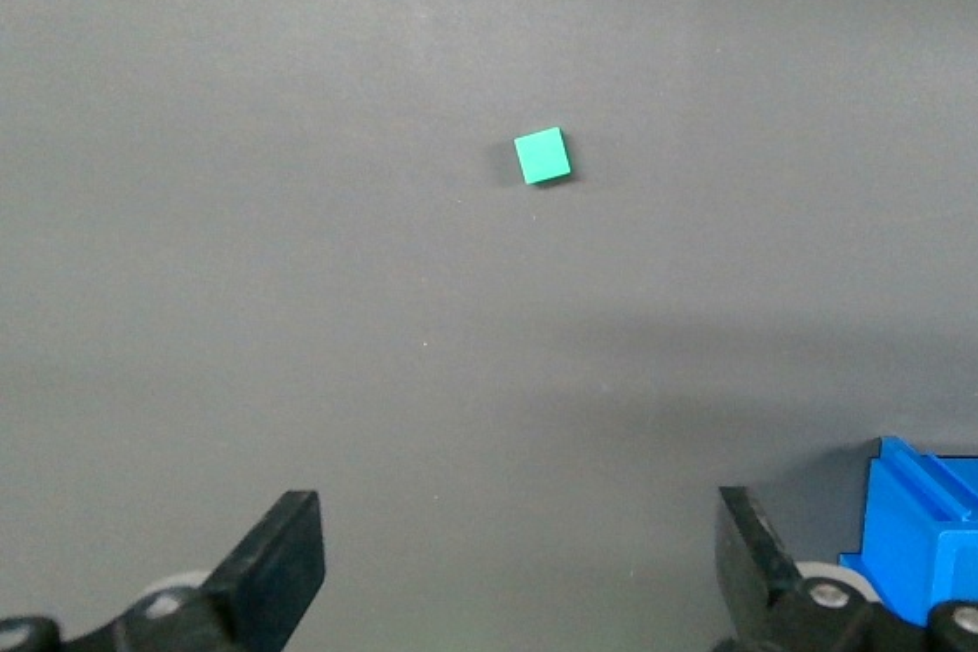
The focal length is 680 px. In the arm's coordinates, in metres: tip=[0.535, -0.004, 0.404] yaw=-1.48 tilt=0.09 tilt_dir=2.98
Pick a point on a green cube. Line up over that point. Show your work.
Green cube: at (543, 156)
Spot straight below the gripper: (561, 269)
Gap right in the picture ≈ -0.012 m
Gap up in the picture ≈ 0.092 m
Picture right, in the arm's axes = (cos(yaw), sin(yaw)) = (cos(-1.48), sin(-1.48)) = (0.091, -0.996)
Picture up, in the arm's axes = (-sin(yaw), cos(yaw)) = (0.996, 0.091)
Move = gap right * picture right + gap up * picture up = -0.012 * (0.091, -0.996) + 0.092 * (0.996, 0.091) = (0.091, 0.020) m
Target = tip + move = (0.535, -0.004) + (0.091, 0.020) = (0.626, 0.016) m
Length of the move = sqrt(0.091^2 + 0.020^2) = 0.093 m
Lined up to begin with (within 0.02 m)? 0.093 >= 0.02, so no
